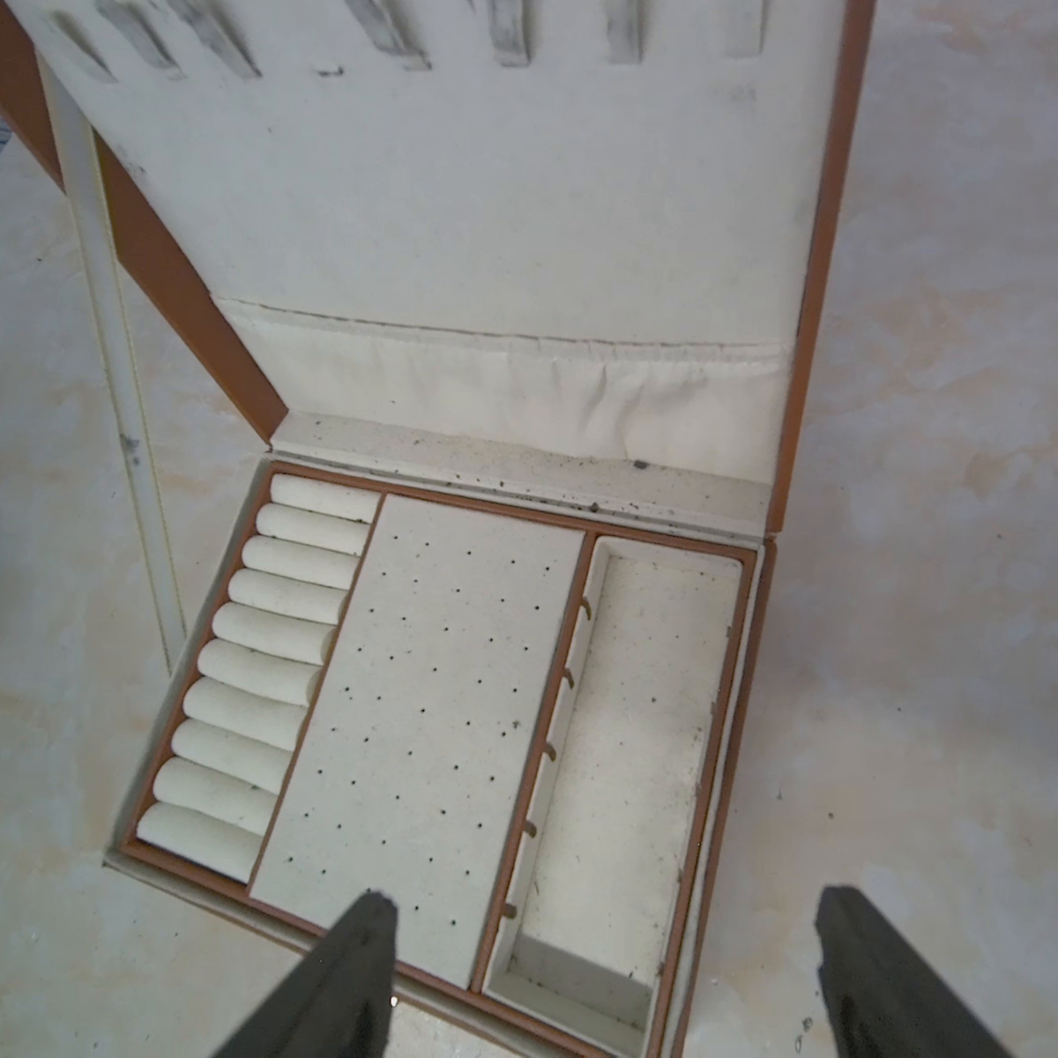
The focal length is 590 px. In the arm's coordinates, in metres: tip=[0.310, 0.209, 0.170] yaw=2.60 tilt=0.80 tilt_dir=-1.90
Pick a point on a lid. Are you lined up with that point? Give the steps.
Lid: at (496, 211)
Spot straight below the gripper: (674, 836)
Gap right in the picture ~ -0.035 m
Gap up in the picture ~ 0.155 m
Picture right, in the arm's axes = (cos(yaw), sin(yaw)) = (cos(2.60), sin(2.60)) = (-0.857, 0.516)
Picture up, in the arm's axes = (-sin(yaw), cos(yaw)) = (-0.516, -0.857)
Move = gap right * picture right + gap up * picture up = -0.035 * (-0.857, 0.516) + 0.155 * (-0.516, -0.857) = (-0.050, -0.151) m
Target = tip + move = (0.310, 0.209) + (-0.050, -0.151) = (0.260, 0.058) m
Length of the move = sqrt((-0.050)**2 + (-0.151)**2) = 0.159 m
Lined up (within 0.02 m)? 0.159 >= 0.02, so no
